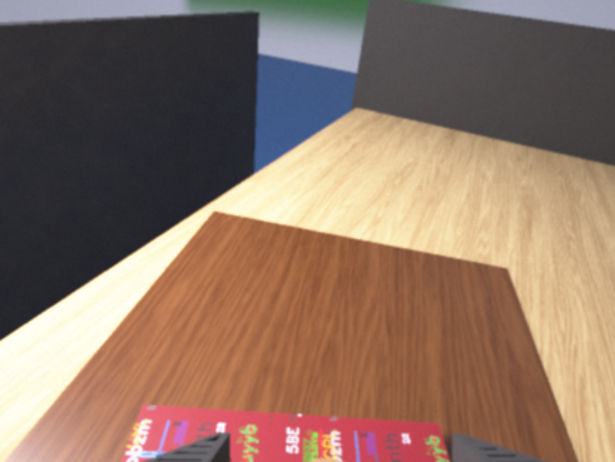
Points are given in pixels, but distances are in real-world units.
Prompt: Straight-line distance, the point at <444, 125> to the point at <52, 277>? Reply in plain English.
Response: The point at <52, 277> lies at a distance from the point at <444, 125> of about 78.6 centimeters.

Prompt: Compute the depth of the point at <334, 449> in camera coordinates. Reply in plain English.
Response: The point at <334, 449> sits 23.1 centimeters from the camera.

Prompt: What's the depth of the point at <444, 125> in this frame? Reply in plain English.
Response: The point at <444, 125> lies at roughly 86.0 centimeters from the camera.

